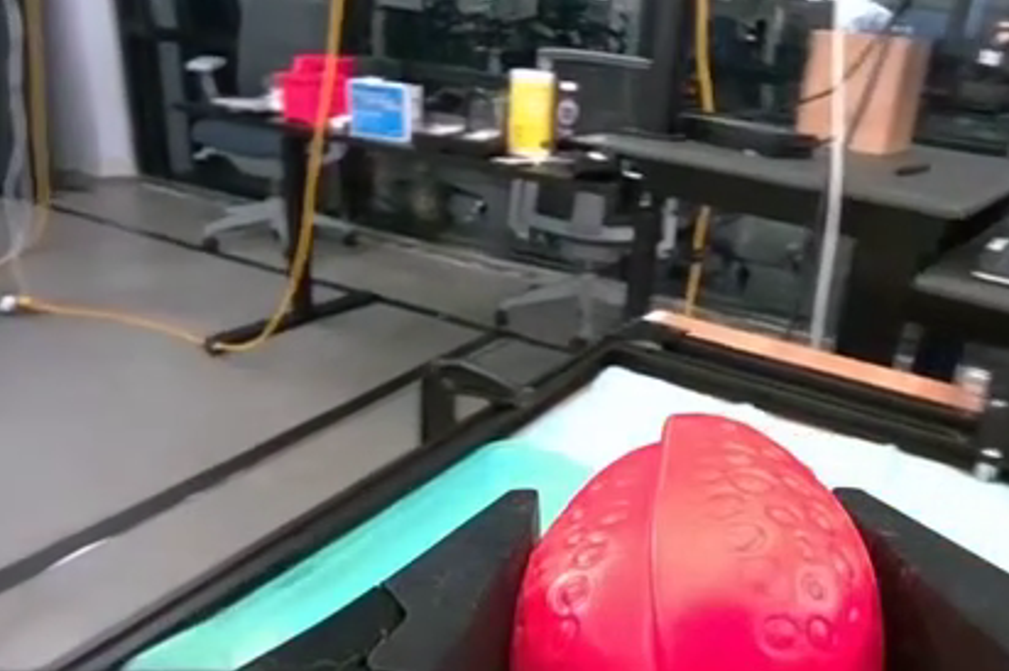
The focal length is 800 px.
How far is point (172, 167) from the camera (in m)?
4.302
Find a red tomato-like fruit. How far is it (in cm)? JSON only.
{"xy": [696, 655], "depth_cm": 7.3}
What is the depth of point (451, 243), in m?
3.819
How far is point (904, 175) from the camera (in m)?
0.999
